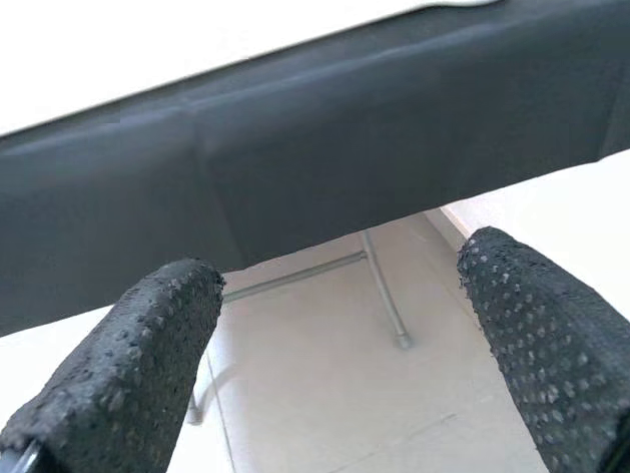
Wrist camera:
Operator: The thin metal desk leg at (385, 287) and the hanging black cloth at (293, 175): which one is nearer to the camera? Reply in plain English.
Robot: The hanging black cloth is nearer the lens.
Operator: Which has the larger distance to the camera, the spot at pixel (418, 435) or the spot at pixel (203, 270)? Reply in plain English.
Robot: the spot at pixel (418, 435)
Operator: Between the spot at pixel (517, 322) and the spot at pixel (97, 124), which is further from where the shot was taken? Reply in plain English.
Robot: The spot at pixel (97, 124).
Operator: Estimate depth: the spot at pixel (288, 174). Report lengths in mm. Reply in plain English.
Robot: Looks like 313 mm.
